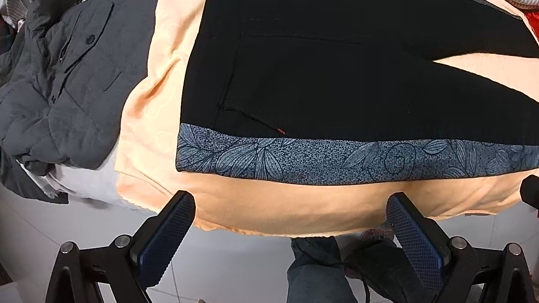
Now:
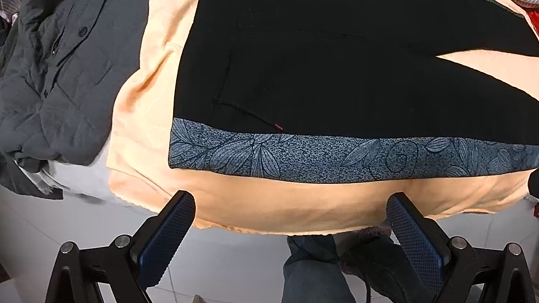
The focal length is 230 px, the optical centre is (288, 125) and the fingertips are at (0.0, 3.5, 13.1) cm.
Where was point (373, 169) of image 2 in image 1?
[372, 171]
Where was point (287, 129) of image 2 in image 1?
[289, 133]
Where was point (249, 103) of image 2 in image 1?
[253, 108]
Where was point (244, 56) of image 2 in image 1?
[248, 63]
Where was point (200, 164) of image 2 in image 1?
[207, 167]
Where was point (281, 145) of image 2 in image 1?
[283, 148]
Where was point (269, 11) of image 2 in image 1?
[271, 21]
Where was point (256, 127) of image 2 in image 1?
[260, 130]
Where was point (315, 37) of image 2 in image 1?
[315, 45]
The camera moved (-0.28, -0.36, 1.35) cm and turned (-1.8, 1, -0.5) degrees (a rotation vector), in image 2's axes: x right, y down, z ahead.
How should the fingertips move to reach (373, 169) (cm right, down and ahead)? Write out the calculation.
Same point in image 1: (372, 171)
Lens distortion: small
With the camera's turn undone = (372, 171) rotated by (1.8, -1, 0.5) degrees = (367, 164)
Shift in x = 367 − 373 = -6 px, too small to triangulate
Depth by eye ≈ 26.5 cm
Right of the camera ≈ 10.5 cm
Down from the camera ≈ 5.4 cm
Offset = (right, down, depth) − fingertips = (10.5, 5.4, 26.5) − (0.0, 3.5, 13.1) = (10.5, 1.9, 13.4) cm
Is that point where the fingertips would close? no
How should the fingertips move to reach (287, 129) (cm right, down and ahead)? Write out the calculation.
Same point in image 1: (289, 133)
Lens distortion: small
With the camera's turn undone = (289, 133) rotated by (1.8, -1, 0.5) degrees = (285, 126)
Shift in y = 126 − 129 = -3 px, too small to triangulate
Depth by eye ≈ 25.9 cm
Right of the camera = (x − centre x) × depth ÷ focal length = (287 − 288) × 25.9 ÷ 230 = -0.1 cm
Down from the camera = (y − centre y) × depth ÷ focal length = (129 − 125) × 25.9 ÷ 230 = 0.5 cm
Offset = (right, down, depth) − fingertips = (-0.1, 0.5, 25.9) − (0.0, 3.5, 13.1) = (-0.1, -3.0, 12.8) cm
Is that point where the fingertips would close? no
